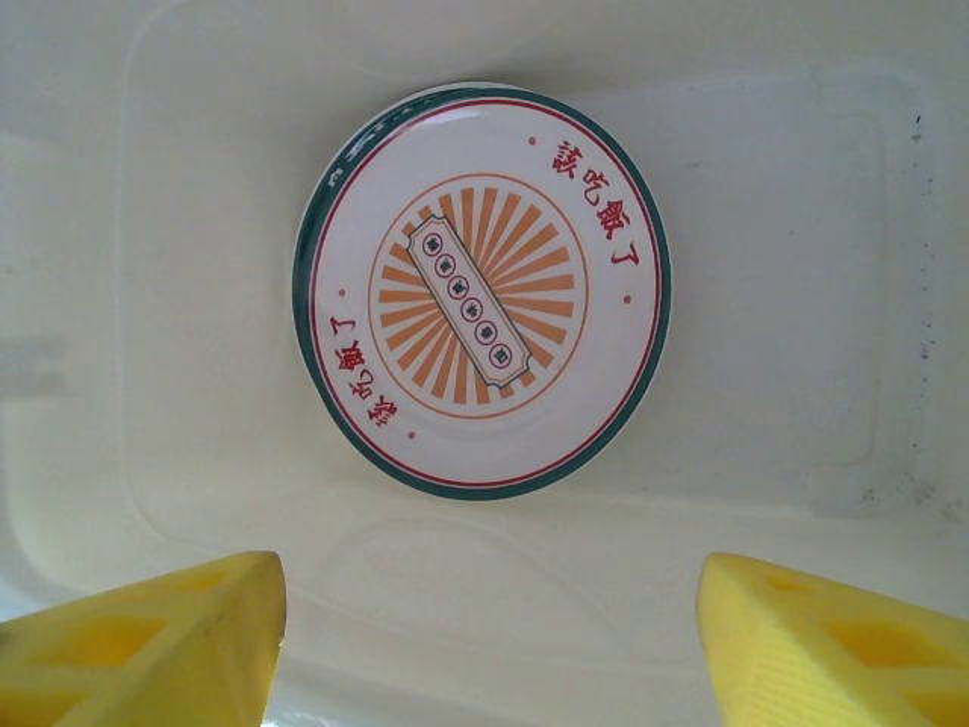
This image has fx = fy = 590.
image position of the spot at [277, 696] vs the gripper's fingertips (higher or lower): lower
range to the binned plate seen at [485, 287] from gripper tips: 18 centimetres
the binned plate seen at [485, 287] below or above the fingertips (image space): above
